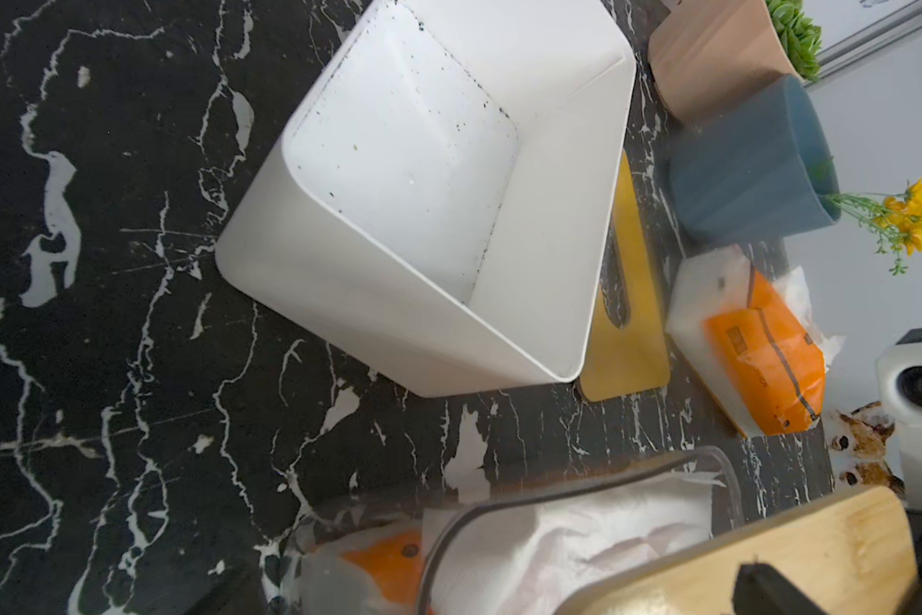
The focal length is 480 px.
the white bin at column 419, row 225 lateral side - Left.
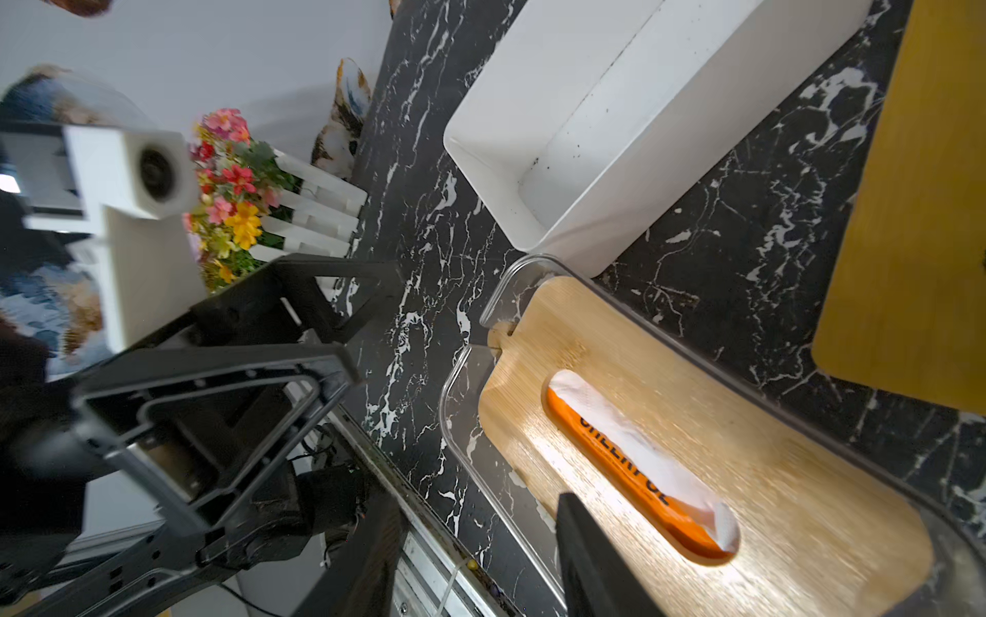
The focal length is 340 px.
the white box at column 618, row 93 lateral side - Right.
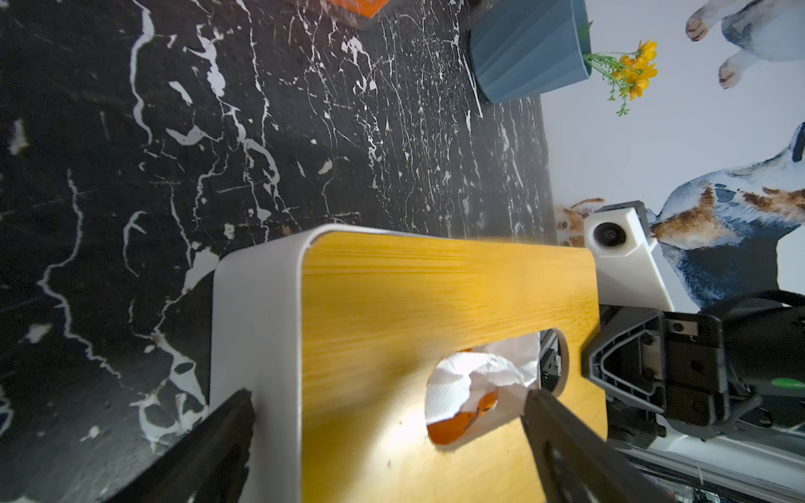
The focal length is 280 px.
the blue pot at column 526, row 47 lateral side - Right.
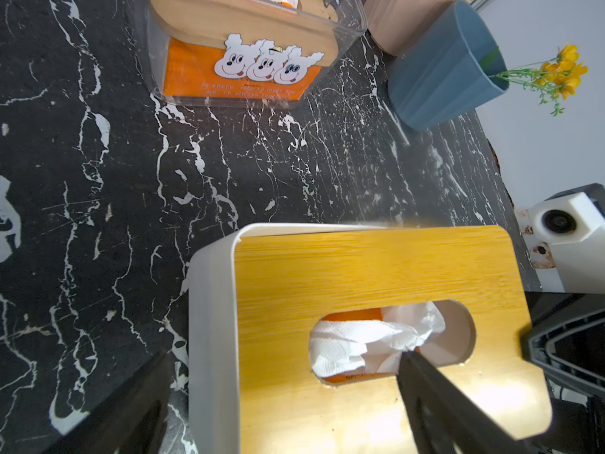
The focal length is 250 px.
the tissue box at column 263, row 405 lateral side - Left.
